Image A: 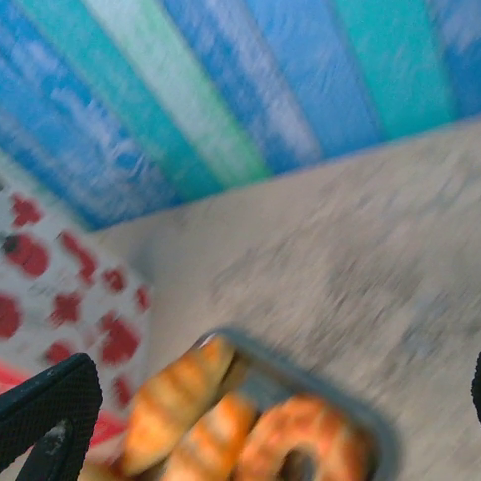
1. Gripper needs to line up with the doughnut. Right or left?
right
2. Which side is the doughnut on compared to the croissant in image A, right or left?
right
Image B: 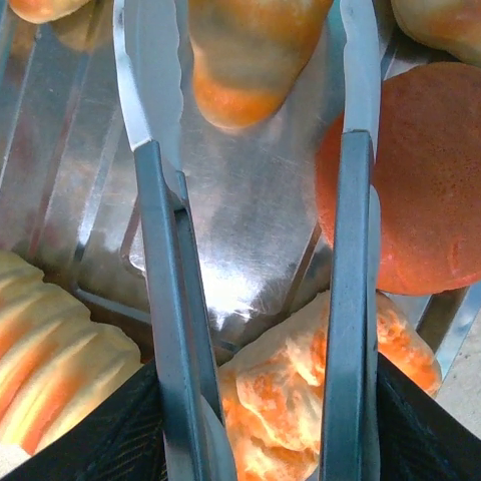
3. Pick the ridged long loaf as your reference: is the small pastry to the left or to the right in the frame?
right
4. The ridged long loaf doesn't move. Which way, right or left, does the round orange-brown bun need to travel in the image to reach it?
left
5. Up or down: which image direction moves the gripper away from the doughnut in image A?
up
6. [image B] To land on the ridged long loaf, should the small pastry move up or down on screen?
down
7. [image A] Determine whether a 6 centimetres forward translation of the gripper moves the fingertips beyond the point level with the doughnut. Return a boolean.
False
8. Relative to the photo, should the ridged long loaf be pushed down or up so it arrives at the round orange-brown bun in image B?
up
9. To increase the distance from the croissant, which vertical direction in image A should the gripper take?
up
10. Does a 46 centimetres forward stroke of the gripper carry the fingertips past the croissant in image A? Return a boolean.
True
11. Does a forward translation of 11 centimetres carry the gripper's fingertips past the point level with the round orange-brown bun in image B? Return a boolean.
True
